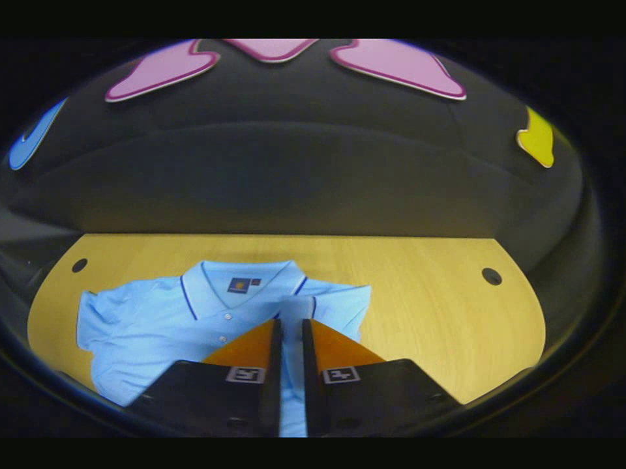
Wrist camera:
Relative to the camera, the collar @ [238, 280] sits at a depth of 0.28 m.
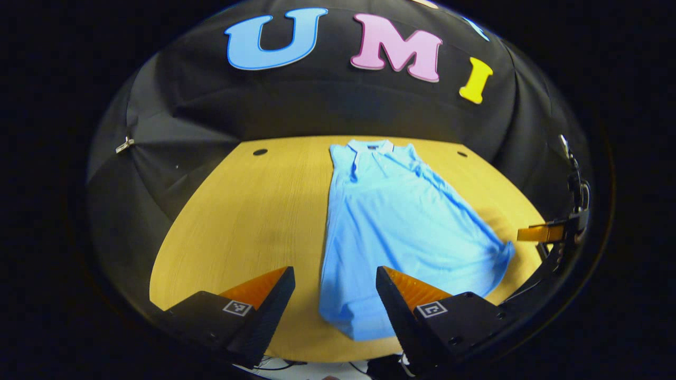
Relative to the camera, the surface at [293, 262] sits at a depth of 0.23 m.
